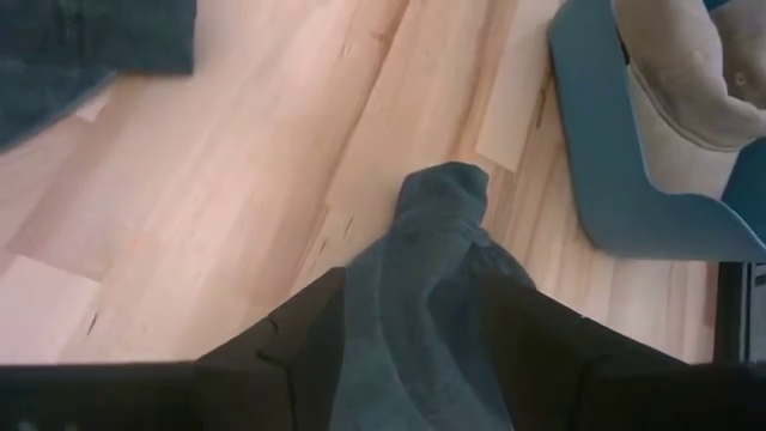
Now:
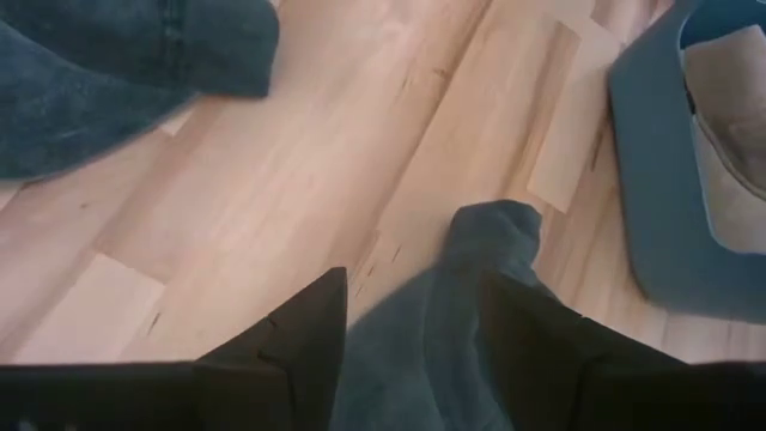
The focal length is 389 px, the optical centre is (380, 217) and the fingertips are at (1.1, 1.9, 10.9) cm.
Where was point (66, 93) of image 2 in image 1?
out of view
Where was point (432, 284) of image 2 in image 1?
[385, 253]
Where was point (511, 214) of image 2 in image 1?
[459, 177]
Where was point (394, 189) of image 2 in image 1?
[340, 161]
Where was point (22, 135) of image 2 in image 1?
out of view
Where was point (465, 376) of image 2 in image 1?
[422, 341]
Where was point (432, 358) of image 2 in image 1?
[389, 327]
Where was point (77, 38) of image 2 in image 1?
out of view
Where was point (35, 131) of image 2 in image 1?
out of view
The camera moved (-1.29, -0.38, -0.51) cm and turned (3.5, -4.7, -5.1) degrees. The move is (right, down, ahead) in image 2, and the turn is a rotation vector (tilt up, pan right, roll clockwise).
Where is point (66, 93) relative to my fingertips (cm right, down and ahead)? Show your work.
Same point in image 1: out of view, so can't triangulate
Estimated depth: about 20.8 cm
Right of the camera: about -17.1 cm
Down from the camera: about -6.7 cm
From the fingertips = (right, down, depth) - fingertips = (-17.1, -6.7, 20.8) - (1.1, 1.9, 10.9) = (-18.2, -8.6, 9.9) cm
Would the fingertips close on that exact spot? no
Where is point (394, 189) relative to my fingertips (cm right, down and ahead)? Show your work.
Same point in image 1: (340, 161)
Lens distortion: small
With the camera's turn undone = (340, 161) rotated by (-3.5, 4.7, 5.1) degrees = (376, 183)
Shift in x = 376 - 394 = -18 px
Pixels from centre = 376 - 380 = -4 px
Depth = (focal length * move right - pixels from centre * move ahead) / shift = (389 * (-1.29) - (-4) * (-0.51)) / (-18) = (-501.81 - 2.04) / (-18) = -503.85 / (-18) = 28.0 cm
Right of the camera = (x - centre x) * depth / focal length = (394 - 380) * 28.0 / 389 = 1.0 cm
Down from the camera = (y - centre y) * depth / focal length = (189 - 217) * 28.0 / 389 = -2.0 cm
From the fingertips = (right, down, depth) - fingertips = (1.0, -2.0, 28.0) - (1.1, 1.9, 10.9) = (-0.1, -3.9, 17.1) cm
Would the fingertips close on that exact spot? no
